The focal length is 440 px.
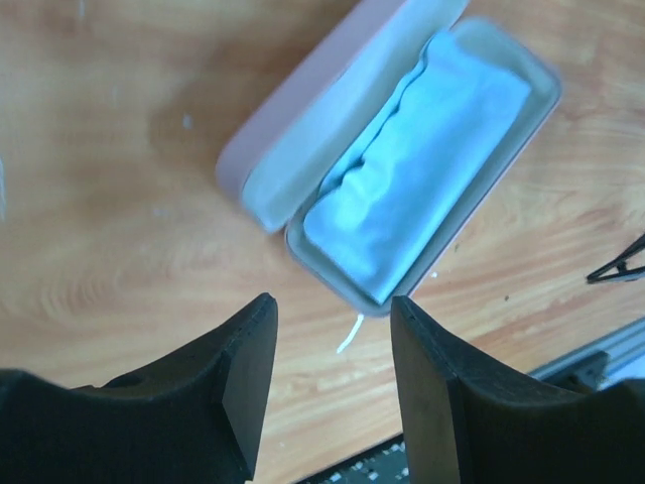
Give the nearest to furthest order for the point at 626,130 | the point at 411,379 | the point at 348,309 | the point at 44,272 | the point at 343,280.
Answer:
the point at 411,379 → the point at 44,272 → the point at 343,280 → the point at 348,309 → the point at 626,130

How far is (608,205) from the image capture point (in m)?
0.410

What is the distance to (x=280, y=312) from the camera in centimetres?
24.1

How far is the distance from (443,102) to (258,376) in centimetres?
17.4

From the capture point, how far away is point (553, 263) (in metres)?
0.389

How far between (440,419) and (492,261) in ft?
0.923

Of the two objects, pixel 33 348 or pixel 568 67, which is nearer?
pixel 33 348

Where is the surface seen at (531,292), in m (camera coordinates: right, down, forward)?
(0.188, 0.046, 0.384)

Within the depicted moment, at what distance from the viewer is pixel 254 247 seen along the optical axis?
21.9cm

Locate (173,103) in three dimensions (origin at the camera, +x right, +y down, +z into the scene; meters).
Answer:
(-0.060, -0.056, 0.178)

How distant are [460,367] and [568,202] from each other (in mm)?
346

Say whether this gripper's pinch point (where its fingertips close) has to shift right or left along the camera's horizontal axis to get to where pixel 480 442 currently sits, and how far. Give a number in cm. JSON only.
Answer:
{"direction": "right", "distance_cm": 1.7}

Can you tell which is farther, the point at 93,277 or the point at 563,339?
the point at 563,339

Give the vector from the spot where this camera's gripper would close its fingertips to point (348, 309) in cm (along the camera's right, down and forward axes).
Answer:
(1.3, 2.1, 11.8)

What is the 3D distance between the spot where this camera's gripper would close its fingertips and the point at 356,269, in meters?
0.066

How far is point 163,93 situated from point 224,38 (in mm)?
34

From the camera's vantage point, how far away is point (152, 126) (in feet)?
0.578

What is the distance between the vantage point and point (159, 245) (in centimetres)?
19.4

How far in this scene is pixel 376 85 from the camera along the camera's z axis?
0.201 meters

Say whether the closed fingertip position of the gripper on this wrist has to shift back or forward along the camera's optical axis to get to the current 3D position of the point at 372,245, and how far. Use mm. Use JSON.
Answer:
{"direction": "forward", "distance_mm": 68}

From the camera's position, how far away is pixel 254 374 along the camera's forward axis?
0.108 m

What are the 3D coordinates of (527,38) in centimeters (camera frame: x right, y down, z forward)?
(13.2, -13.1, 27.5)

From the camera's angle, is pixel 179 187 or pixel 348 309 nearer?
pixel 179 187

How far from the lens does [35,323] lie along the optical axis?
17.7 cm

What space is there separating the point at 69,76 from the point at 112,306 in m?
0.094

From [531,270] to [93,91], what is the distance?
349 millimetres

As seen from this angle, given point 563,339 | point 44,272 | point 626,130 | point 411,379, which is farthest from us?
point 563,339
